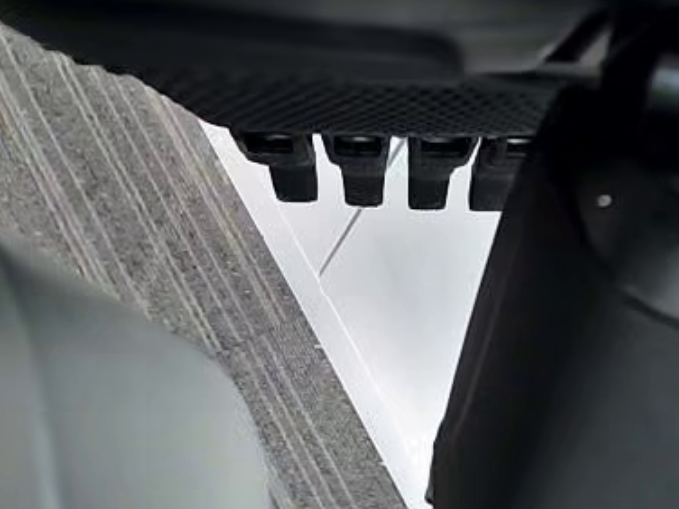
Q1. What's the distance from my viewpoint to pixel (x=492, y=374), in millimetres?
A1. About 55 mm.

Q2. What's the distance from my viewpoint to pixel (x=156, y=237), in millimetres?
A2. About 582 mm.

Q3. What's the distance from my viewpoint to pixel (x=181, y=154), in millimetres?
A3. About 618 mm.

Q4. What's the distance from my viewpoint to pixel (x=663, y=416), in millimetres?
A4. About 44 mm.

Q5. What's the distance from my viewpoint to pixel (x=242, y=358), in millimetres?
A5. About 559 mm.

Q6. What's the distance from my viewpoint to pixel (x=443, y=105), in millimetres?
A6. About 71 mm.

